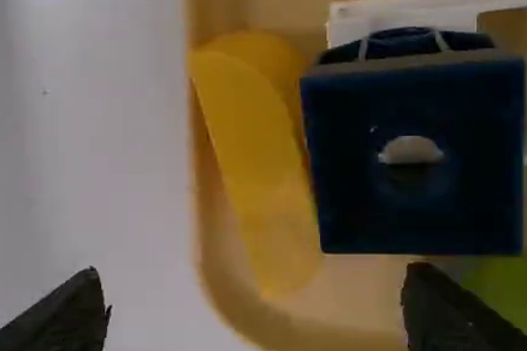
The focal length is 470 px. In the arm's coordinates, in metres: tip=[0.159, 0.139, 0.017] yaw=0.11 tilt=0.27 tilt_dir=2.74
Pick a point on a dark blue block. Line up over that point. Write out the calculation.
Dark blue block: at (418, 159)
Where the gripper would land: (284, 211)
Error right in the image ~ 0.030 m
Error up in the image ~ 0.024 m
Image right, in the arm's axes = (cos(yaw), sin(yaw)) = (cos(0.11), sin(0.11)) = (0.994, 0.110)
Image up, in the arm's axes = (-sin(yaw), cos(yaw)) = (-0.110, 0.994)
Move = error right * image right + error up * image up = 0.030 * (0.994, 0.110) + 0.024 * (-0.110, 0.994) = (0.027, 0.027) m
Target = tip + move = (0.159, 0.139) + (0.027, 0.027) = (0.186, 0.166) m
Distance to move = sqrt(0.027**2 + 0.027**2) = 0.038 m
Lined up to begin with (within 0.02 m)? 0.038 >= 0.02, so no
